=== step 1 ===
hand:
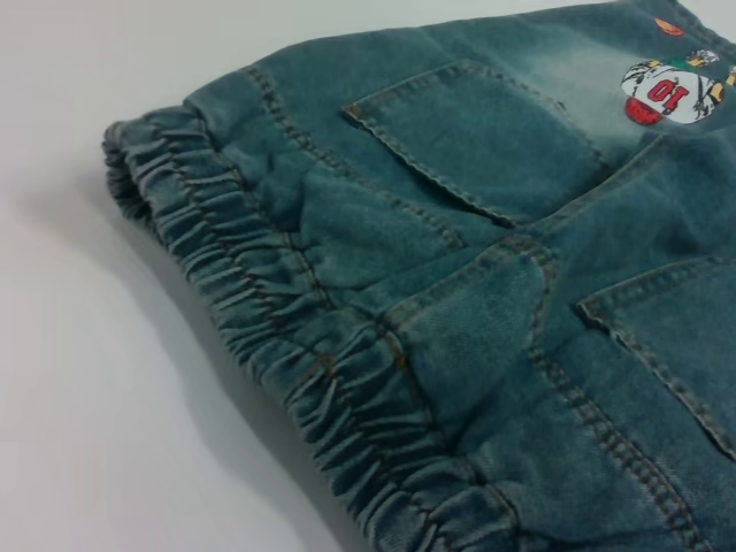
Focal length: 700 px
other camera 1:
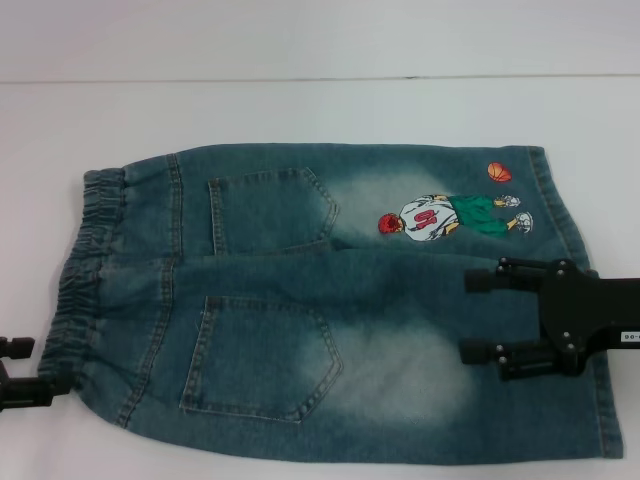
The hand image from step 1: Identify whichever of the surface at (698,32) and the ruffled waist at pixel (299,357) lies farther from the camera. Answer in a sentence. Comparing the ruffled waist at pixel (299,357) and the surface at (698,32), the more distant object is the surface at (698,32).
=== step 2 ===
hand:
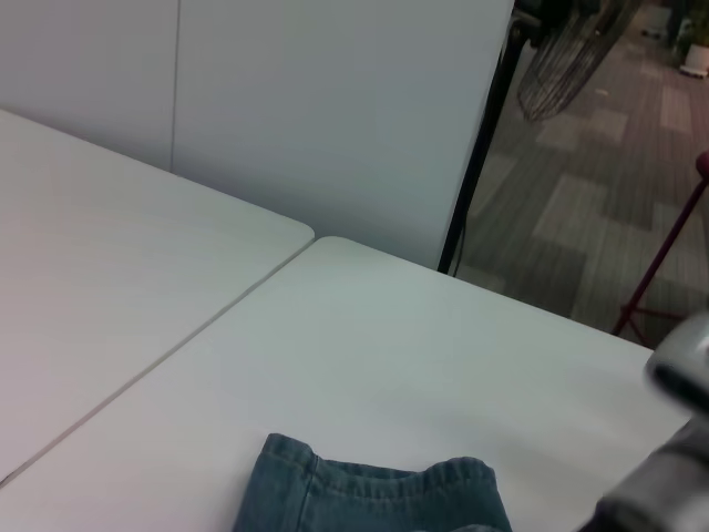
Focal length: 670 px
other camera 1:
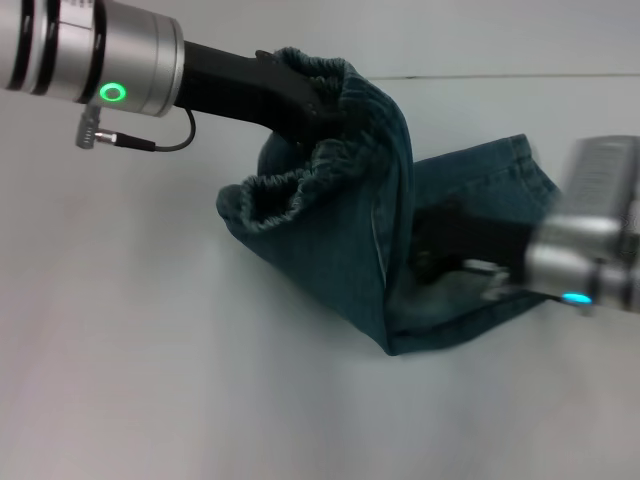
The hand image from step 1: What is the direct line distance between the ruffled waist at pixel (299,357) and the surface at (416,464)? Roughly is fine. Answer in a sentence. The straight-line distance between the ruffled waist at pixel (299,357) and the surface at (416,464) is 56 mm.
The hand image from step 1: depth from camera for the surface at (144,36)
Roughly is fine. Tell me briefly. The surface at (144,36) is at a depth of 369 mm.
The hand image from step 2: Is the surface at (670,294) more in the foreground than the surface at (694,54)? yes
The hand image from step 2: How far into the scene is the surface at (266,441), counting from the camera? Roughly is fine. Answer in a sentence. The image puts the surface at (266,441) at a depth of 510 mm.
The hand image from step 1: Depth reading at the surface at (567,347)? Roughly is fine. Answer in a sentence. The surface at (567,347) lies at roughly 283 mm from the camera.
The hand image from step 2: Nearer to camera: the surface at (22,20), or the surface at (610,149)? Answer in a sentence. Of the surface at (22,20) and the surface at (610,149), the camera is closer to the surface at (22,20).
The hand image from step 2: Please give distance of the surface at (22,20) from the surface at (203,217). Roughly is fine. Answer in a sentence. The surface at (22,20) and the surface at (203,217) sit about 404 mm from each other.
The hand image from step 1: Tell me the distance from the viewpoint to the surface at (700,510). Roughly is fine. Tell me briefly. The surface at (700,510) sits 241 mm from the camera.
